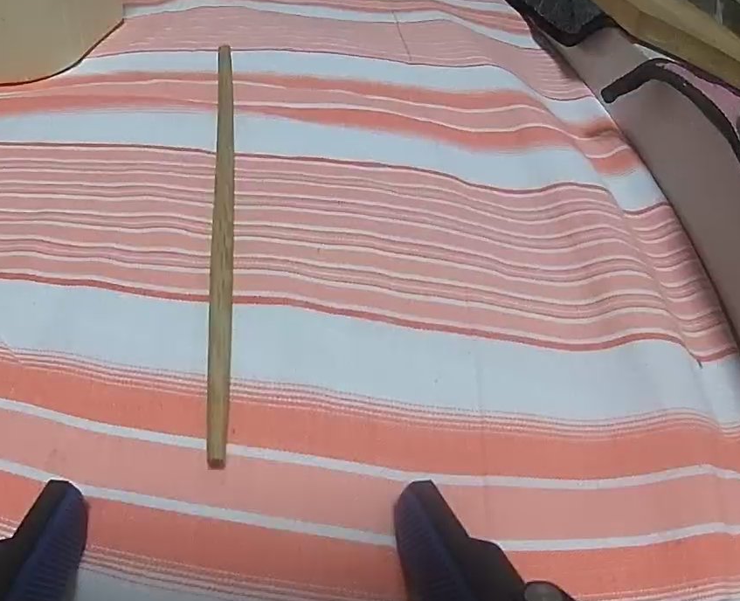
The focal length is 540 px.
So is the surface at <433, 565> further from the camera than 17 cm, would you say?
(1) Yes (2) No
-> 2
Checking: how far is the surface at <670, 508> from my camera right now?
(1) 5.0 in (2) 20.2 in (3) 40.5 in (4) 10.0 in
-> 1
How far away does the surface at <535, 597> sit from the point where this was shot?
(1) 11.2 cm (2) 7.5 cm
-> 2
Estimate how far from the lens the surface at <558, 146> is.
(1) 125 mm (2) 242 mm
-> 2
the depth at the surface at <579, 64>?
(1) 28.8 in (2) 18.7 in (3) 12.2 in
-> 3
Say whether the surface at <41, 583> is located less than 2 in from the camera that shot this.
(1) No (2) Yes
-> 1
